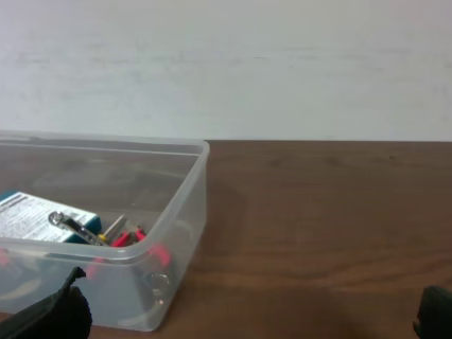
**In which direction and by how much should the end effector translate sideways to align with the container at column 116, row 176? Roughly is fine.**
left 16 cm

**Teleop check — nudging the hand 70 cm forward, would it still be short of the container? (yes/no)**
no

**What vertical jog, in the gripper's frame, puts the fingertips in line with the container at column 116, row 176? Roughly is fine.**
down 9 cm

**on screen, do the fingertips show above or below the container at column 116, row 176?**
below

